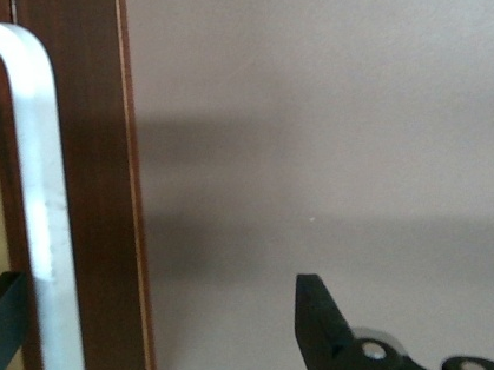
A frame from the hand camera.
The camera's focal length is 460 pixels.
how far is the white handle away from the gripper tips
96mm
